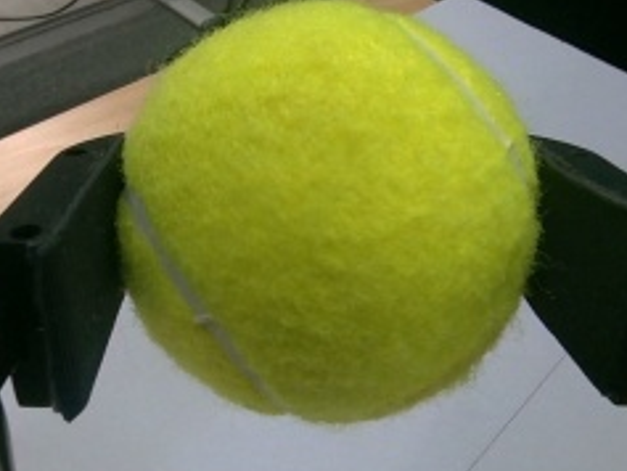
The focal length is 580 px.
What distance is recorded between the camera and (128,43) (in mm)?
1719

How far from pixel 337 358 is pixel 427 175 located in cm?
2.9

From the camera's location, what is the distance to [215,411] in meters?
0.29

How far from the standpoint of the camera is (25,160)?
0.43 meters

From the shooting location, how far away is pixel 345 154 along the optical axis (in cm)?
8.0

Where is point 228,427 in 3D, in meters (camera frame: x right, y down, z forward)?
(-0.043, 0.096, 0.286)

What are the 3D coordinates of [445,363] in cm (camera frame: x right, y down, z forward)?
(2.0, 2.0, 9.0)

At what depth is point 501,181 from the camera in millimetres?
88

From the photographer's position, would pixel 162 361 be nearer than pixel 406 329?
No

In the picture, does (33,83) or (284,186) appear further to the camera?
(33,83)

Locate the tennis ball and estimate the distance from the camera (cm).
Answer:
(324,207), 8.0 cm

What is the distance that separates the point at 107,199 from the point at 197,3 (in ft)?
6.37

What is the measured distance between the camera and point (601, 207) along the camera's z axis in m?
0.09

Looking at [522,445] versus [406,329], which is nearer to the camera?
[406,329]

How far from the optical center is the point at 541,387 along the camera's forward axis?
32.4 centimetres

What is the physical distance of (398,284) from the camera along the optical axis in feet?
0.27

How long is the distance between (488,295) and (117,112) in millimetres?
447
